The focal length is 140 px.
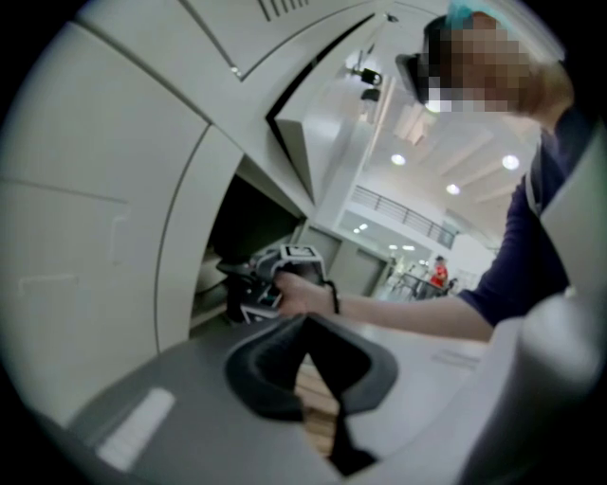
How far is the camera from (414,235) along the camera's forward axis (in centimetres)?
518.4

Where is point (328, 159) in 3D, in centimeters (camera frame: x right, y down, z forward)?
(4.0, -13.9, 21.3)

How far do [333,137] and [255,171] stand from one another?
13.6 centimetres

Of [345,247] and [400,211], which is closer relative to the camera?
[345,247]

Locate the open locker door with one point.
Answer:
[332,143]

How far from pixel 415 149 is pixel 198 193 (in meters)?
6.396

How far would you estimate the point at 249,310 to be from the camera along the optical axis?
183 mm

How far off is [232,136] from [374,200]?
21.059 feet

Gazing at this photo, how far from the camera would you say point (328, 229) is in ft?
1.065

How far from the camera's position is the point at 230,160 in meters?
0.073

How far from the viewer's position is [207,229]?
0.080 m

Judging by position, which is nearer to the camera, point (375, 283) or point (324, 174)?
point (324, 174)

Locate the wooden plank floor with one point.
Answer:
[318,422]

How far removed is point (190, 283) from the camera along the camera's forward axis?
0.263ft

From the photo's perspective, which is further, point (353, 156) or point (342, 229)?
point (342, 229)

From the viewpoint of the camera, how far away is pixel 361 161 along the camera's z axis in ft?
1.189

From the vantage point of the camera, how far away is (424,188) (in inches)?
191.99

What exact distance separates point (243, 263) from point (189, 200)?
18.7cm

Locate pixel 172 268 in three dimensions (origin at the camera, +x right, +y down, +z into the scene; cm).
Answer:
(-7.6, 1.4, 6.4)
